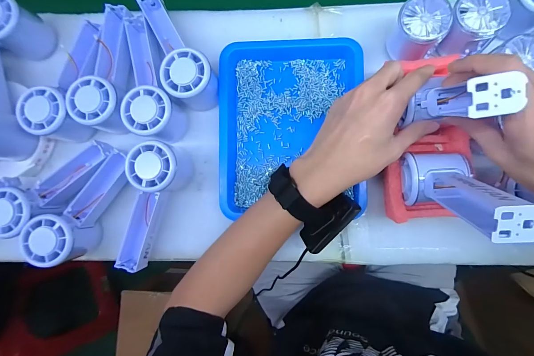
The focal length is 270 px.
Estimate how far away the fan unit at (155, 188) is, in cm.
33.0
